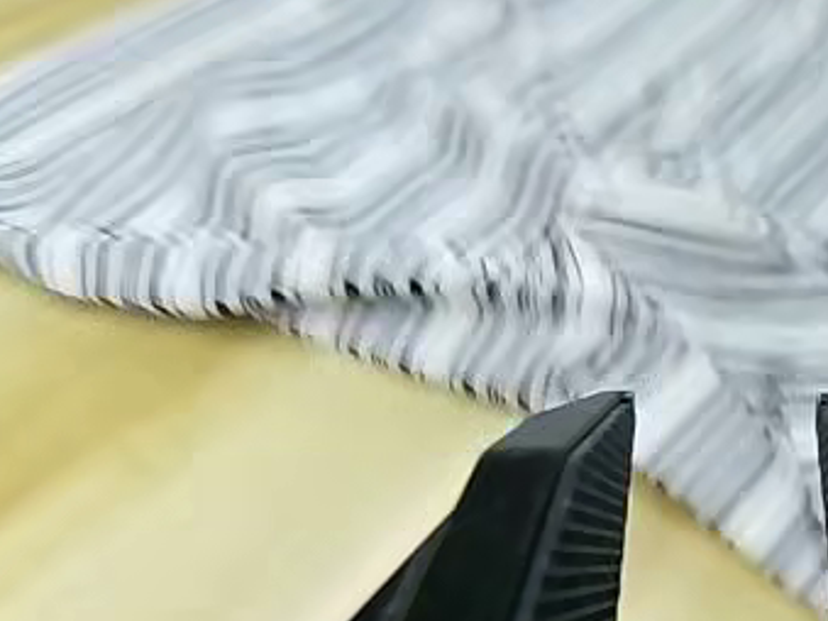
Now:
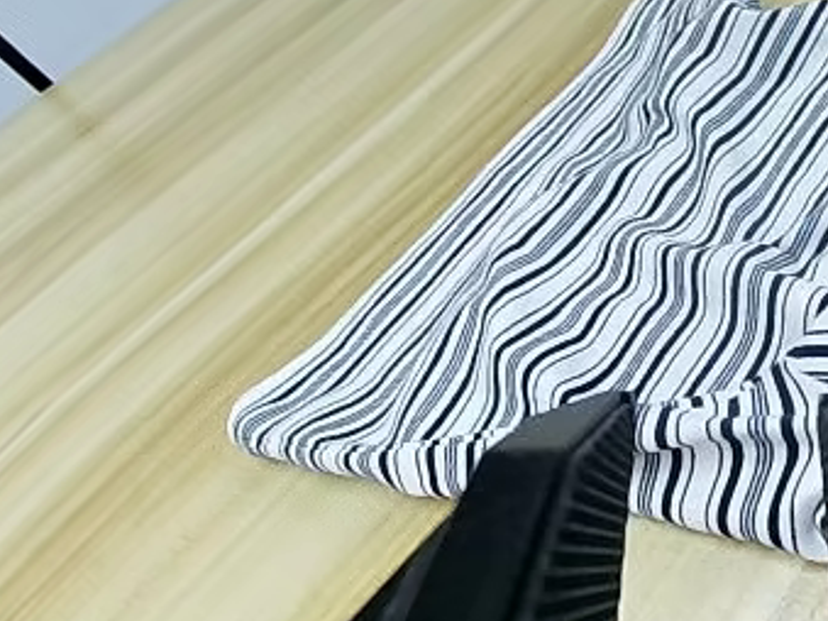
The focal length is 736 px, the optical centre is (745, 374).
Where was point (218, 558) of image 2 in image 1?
out of view
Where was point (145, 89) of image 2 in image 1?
out of view
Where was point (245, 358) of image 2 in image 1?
out of view
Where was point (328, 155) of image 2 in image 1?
out of view
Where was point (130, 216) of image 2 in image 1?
out of view
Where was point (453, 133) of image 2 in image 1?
out of view
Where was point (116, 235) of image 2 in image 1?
out of view
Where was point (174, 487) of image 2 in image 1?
out of view
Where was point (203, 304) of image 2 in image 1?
out of view
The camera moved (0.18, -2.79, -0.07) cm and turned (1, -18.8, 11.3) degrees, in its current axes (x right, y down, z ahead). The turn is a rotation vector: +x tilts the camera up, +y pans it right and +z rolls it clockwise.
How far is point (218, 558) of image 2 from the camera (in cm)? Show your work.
Same point in image 1: out of view, so can't triangulate
Depth ≈ 25.5 cm
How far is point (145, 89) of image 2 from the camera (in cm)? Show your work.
Same point in image 1: out of view, so can't triangulate
Depth ≈ 58.6 cm
